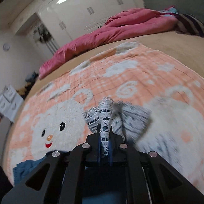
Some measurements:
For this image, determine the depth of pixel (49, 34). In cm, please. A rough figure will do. 220 cm
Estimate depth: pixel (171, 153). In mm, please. 116 mm
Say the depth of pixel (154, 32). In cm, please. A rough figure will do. 52 cm
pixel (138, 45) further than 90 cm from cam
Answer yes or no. No
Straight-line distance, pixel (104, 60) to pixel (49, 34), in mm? 3138 mm
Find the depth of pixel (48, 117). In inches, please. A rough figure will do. 15 in
